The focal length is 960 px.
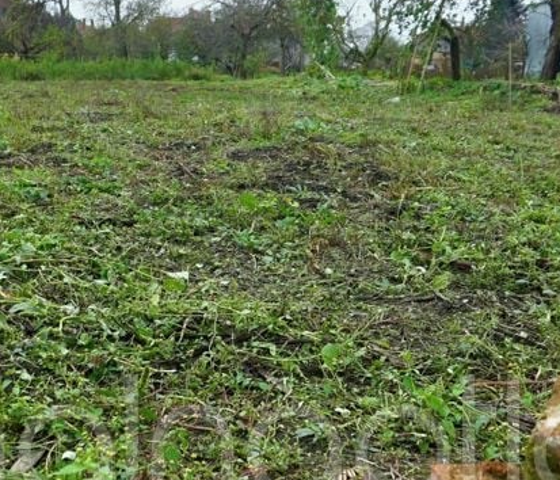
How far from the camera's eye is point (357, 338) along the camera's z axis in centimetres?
313

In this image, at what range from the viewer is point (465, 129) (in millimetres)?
9056

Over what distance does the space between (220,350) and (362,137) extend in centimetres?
469

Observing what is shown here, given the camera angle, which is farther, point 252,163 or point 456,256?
point 252,163

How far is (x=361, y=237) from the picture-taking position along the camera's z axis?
14.4ft

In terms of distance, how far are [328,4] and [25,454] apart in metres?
21.9

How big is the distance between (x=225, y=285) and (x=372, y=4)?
72.0 ft

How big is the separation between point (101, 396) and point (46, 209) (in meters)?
2.27

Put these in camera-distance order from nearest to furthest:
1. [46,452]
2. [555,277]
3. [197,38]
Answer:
[46,452], [555,277], [197,38]

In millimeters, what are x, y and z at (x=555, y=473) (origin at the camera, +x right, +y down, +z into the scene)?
(336, 289, 1221)

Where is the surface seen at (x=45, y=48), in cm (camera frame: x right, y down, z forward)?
(-630, -516, 2564)

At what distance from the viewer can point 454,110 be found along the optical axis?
11798 mm

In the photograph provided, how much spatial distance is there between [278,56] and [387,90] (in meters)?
13.5

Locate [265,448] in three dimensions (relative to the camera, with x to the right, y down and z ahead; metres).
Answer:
(-0.04, 0.50, 2.28)

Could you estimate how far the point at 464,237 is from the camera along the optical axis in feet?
14.6

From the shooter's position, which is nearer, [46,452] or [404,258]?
[46,452]

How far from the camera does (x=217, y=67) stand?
25538 mm

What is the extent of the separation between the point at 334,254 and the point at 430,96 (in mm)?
10770

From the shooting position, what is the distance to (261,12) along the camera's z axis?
27.0m

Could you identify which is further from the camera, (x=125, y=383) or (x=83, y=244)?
(x=83, y=244)

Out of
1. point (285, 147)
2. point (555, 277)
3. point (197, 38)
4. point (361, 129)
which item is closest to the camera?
point (555, 277)

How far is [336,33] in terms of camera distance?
23.1 metres

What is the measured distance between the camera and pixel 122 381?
266cm
